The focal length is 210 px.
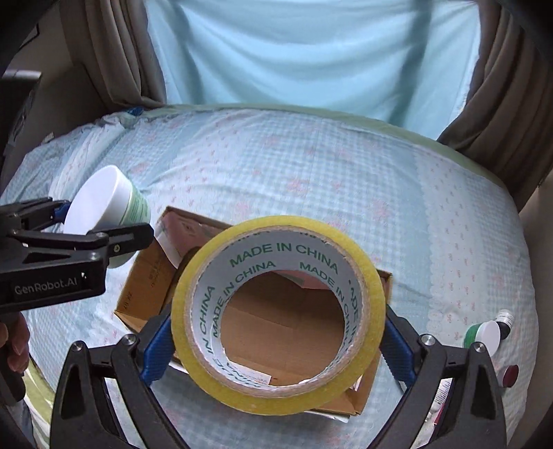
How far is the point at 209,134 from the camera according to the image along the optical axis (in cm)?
50.8

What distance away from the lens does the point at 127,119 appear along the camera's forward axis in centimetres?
57.0

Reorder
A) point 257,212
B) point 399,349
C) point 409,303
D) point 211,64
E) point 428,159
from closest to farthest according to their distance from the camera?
point 399,349
point 409,303
point 257,212
point 428,159
point 211,64

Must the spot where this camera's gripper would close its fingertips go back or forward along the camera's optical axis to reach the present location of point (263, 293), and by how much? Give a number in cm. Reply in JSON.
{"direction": "forward", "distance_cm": 17.7}

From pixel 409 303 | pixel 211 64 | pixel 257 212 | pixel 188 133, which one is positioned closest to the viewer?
pixel 409 303

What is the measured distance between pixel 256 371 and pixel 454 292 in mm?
362

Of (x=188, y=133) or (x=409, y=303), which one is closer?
(x=409, y=303)

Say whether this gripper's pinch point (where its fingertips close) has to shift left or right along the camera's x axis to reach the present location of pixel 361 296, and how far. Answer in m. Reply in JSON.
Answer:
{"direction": "right", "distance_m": 0.035}

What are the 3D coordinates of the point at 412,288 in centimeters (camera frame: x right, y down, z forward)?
(22.6, 8.8, 29.4)

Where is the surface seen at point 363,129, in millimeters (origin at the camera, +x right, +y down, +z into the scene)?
(232, -288, 485)

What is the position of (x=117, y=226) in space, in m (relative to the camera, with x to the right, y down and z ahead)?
(-0.101, -0.006, 0.106)

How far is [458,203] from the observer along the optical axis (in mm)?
366

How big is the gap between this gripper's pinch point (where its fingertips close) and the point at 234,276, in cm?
3.1

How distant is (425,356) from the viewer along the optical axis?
0.178ft

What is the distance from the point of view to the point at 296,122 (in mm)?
502

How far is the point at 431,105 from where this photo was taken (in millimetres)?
537

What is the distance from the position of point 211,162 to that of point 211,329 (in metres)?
0.432

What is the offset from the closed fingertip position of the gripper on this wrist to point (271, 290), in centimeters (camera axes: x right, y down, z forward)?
(-0.9, 4.5, 17.8)

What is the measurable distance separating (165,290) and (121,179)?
0.231 metres

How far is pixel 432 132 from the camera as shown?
63.4 cm

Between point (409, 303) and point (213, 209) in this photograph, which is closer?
point (409, 303)

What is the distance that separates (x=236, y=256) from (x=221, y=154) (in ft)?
1.382

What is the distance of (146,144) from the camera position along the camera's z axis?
52.6 centimetres

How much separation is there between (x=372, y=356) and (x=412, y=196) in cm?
42.1

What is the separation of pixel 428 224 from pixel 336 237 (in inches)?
14.60

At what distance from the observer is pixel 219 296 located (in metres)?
0.109
